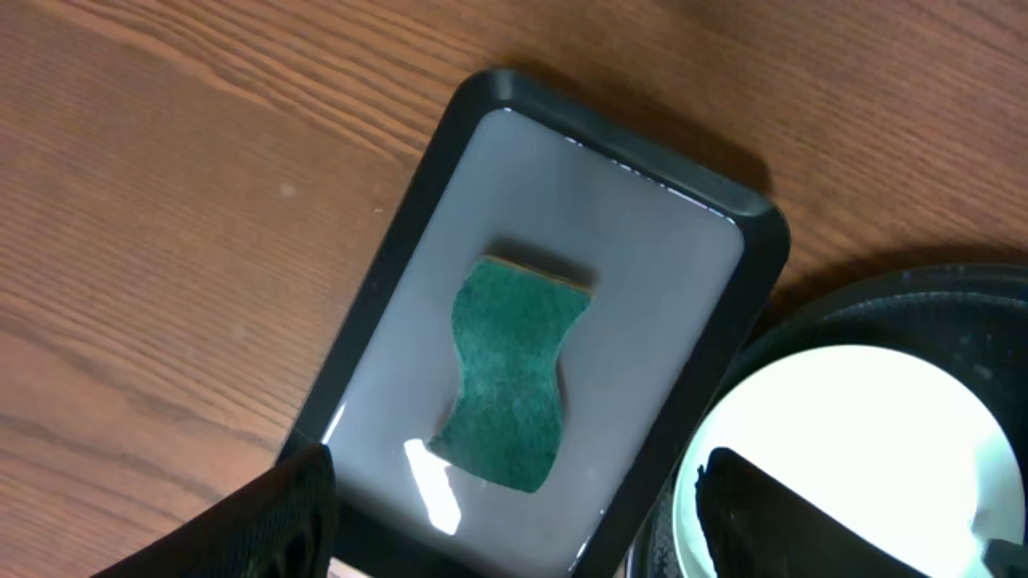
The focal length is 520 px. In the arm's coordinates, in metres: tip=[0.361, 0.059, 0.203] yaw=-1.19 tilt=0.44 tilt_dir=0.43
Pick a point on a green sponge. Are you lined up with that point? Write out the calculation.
Green sponge: pixel (519, 307)
Going straight down, the gripper lands at: (523, 347)
Error right in the image ≈ -0.002 m
Error up in the image ≈ 0.021 m
Image right, in the arm's axes = (cos(yaw), sin(yaw)) = (cos(-1.19), sin(-1.19)) = (0.372, -0.928)
Image up, in the arm's axes = (-sin(yaw), cos(yaw)) = (0.928, 0.372)
Move = error right × image right + error up × image up = -0.002 × (0.372, -0.928) + 0.021 × (0.928, 0.372) = (0.019, 0.010) m
New position = tip + move = (0.361, 0.059) + (0.019, 0.010) = (0.380, 0.069) m
Length of the move = √(0.019² + 0.010²) = 0.021 m
Lined up (within 0.02 m)? 0.021 ≥ 0.02, so no
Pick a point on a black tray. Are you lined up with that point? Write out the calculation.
Black tray: pixel (943, 313)
Going straight down, the gripper lands at: (523, 347)
Error right in the image ≈ 0.238 m
Error up in the image ≈ 0.020 m
Image right, in the arm's axes = (cos(yaw), sin(yaw)) = (cos(-1.19), sin(-1.19)) = (0.372, -0.928)
Image up, in the arm's axes = (-sin(yaw), cos(yaw)) = (0.928, 0.372)
Move = error right × image right + error up × image up = 0.238 × (0.372, -0.928) + 0.020 × (0.928, 0.372) = (0.107, -0.213) m
New position = tip + move = (0.361, 0.059) + (0.107, -0.213) = (0.468, -0.154) m
Length of the move = √(0.107² + (-0.213)²) = 0.238 m
Lined up (within 0.02 m)? 0.238 ≥ 0.02, so no
